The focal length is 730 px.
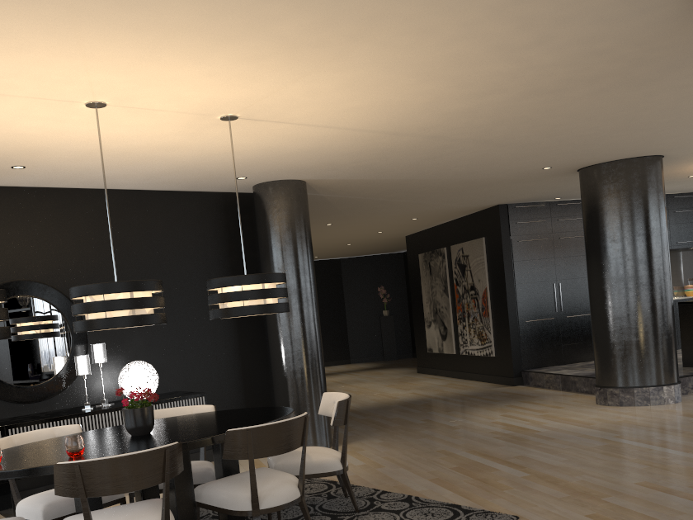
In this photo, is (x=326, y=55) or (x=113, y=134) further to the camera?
(x=113, y=134)

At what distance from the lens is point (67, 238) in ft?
21.6

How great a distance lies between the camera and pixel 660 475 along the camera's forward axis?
16.6 ft

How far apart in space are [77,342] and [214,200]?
204cm

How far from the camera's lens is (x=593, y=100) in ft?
18.2

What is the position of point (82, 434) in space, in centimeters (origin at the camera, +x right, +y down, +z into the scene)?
(-168, 111, 451)

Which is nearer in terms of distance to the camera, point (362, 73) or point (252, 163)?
point (362, 73)

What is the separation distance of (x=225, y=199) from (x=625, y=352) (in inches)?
185

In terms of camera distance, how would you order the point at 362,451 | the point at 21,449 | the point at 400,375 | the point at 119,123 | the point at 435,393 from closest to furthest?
the point at 21,449, the point at 119,123, the point at 362,451, the point at 435,393, the point at 400,375

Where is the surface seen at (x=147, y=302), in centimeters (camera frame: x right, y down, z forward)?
(-114, 24, 415)

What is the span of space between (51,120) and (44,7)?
164 centimetres

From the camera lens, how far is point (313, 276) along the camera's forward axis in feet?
24.4

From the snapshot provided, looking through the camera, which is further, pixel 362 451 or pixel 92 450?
pixel 362 451

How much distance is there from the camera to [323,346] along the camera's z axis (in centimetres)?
1853

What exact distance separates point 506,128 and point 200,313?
3.42 m

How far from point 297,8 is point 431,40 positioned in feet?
2.87

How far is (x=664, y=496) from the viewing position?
4563mm

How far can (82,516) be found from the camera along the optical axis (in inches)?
146

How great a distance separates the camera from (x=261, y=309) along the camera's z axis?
15.2 ft

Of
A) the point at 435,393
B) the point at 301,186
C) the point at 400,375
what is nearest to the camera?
the point at 301,186

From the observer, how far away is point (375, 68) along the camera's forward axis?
431 cm

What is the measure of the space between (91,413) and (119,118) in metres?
2.54

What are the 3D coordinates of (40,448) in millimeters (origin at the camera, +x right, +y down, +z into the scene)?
(-1771, 1085, 4089)
